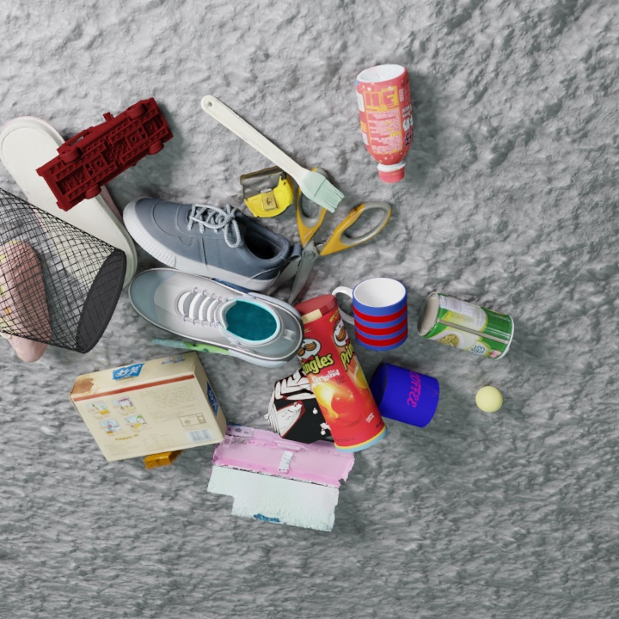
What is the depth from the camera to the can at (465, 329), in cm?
112.2
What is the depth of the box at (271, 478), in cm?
133.2
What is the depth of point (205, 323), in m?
0.976
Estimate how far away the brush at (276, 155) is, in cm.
99.2
